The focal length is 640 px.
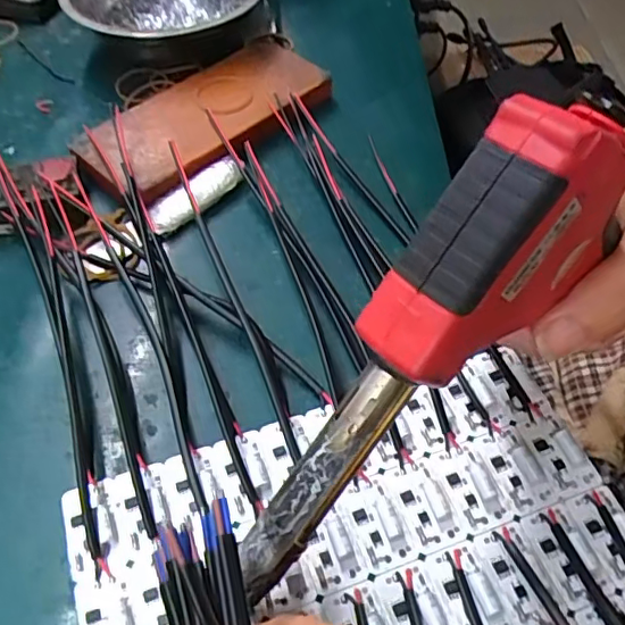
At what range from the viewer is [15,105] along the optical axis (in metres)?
0.384

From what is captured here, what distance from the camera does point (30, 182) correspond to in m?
0.318

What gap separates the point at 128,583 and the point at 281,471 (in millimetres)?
67

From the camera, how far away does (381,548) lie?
23.3 centimetres

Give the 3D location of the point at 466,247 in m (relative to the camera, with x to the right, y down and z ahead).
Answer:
(0.041, -0.017, 0.169)

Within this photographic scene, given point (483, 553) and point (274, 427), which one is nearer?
point (483, 553)

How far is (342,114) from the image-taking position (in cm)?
38.9

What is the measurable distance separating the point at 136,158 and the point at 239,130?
5.9cm

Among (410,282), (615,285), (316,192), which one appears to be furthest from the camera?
(316,192)

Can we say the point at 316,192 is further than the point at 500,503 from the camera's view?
Yes

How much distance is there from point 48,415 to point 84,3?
0.286 meters

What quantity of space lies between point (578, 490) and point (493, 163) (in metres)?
0.144

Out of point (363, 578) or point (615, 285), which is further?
point (363, 578)

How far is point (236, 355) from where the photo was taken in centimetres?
28.8

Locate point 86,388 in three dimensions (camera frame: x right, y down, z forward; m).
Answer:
(-0.098, 0.033, 0.275)

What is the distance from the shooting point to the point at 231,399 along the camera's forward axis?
0.271 meters

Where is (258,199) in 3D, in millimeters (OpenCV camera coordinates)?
(-28, -59, 333)

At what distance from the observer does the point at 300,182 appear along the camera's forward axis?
34.5 cm

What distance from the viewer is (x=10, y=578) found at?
0.745ft

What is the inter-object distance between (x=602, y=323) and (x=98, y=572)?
0.635 feet

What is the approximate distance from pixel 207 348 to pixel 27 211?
11.6 centimetres

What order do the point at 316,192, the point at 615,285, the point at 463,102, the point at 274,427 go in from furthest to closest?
the point at 463,102
the point at 316,192
the point at 274,427
the point at 615,285

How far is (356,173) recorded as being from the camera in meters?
0.358
